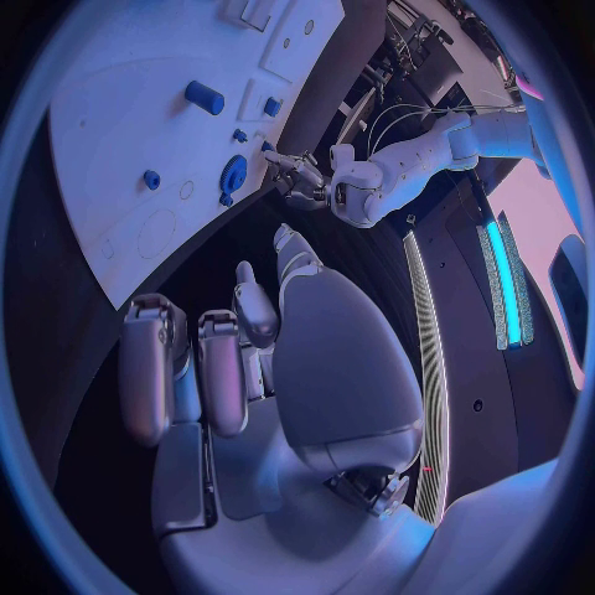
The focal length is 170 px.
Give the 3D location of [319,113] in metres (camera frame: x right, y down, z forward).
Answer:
(0.084, -0.463, 0.400)

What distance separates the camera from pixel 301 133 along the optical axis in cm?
40.7

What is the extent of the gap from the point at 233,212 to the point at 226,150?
0.176 meters

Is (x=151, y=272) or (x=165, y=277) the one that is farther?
(x=165, y=277)

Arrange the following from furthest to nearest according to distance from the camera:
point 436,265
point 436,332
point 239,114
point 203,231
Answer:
point 436,265 → point 436,332 → point 203,231 → point 239,114

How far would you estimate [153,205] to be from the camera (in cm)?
14.1

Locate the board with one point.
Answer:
[118,160]

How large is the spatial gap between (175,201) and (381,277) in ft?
5.235

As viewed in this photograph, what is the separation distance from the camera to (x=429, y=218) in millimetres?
2030

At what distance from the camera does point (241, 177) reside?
0.264m

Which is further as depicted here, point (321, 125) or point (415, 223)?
point (415, 223)

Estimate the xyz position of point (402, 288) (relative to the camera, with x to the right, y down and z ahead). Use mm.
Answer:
(1193, -78, 1587)

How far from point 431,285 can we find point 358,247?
0.967m

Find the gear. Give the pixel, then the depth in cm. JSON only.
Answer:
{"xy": [232, 175], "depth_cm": 24.4}

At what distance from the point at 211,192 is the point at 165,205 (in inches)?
3.73

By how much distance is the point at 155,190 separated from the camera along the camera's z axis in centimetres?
13.3

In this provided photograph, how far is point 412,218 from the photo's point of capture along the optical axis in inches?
89.58

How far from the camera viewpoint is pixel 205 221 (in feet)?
0.901

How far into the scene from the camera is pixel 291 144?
40.7 cm
